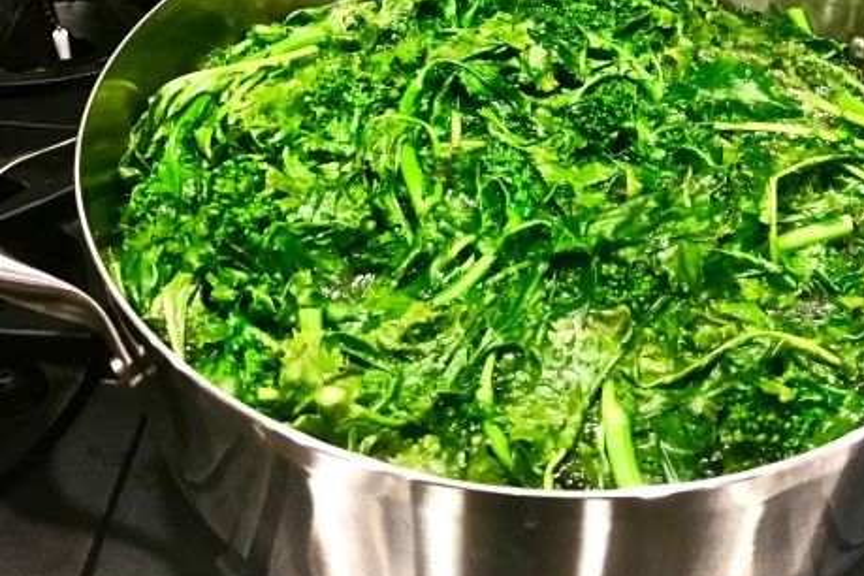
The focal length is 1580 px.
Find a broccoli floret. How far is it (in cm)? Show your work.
Location: (767, 428)
Edges: (721, 435), (834, 415)
Size in pixels = sqrt((834 - 721)^2 + (435 - 415)^2) = 115 px
Actual size: about 3.4 cm
Depth = focal length * actual size / size in pixels = 1580 * 3.4 / 115 = 46.7 cm
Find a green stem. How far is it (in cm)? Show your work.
Location: (738, 343)
Edges: (635, 377), (817, 343)
Size in pixels = sqrt((817 - 635)^2 + (377 - 343)^2) = 185 px
Actual size: about 5.7 cm
Depth = focal length * actual size / size in pixels = 1580 * 5.7 / 185 = 48.7 cm
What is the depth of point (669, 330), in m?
0.491
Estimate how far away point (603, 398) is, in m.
0.466
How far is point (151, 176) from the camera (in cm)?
54.7
